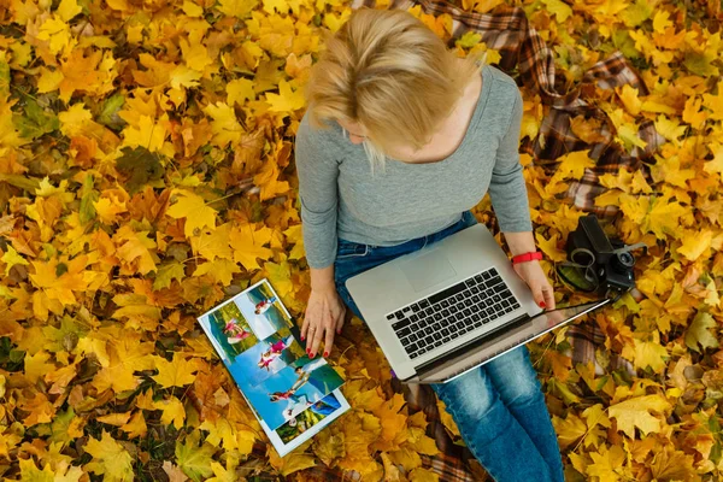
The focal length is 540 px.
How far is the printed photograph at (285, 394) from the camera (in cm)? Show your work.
Opposite edges: (254, 410), (326, 362)
Actual size ~ 29.5 cm
Apparent size = sqrt((326 - 254)**2 + (410 - 362)**2) = 87 px
Distance = focal length * actual size / apparent size = 540 * 29.5 / 87 = 183.1 cm
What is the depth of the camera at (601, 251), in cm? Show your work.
Opposite edges: (565, 244), (634, 270)
Actual size ~ 27.1 cm
Apparent size = sqrt((634 - 565)**2 + (270 - 244)**2) = 74 px
Distance = focal length * actual size / apparent size = 540 * 27.1 / 74 = 197.8 cm
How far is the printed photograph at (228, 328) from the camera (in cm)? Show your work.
Opposite edges: (213, 308), (241, 353)
Actual size ~ 18.7 cm
Apparent size = sqrt((241 - 213)**2 + (353 - 308)**2) = 53 px
Distance = focal length * actual size / apparent size = 540 * 18.7 / 53 = 190.5 cm
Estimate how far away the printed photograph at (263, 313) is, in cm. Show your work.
Opposite edges: (247, 287), (276, 332)
Actual size ~ 19.0 cm
Apparent size = sqrt((276 - 247)**2 + (332 - 287)**2) = 54 px
Distance = focal length * actual size / apparent size = 540 * 19.0 / 54 = 190.0 cm
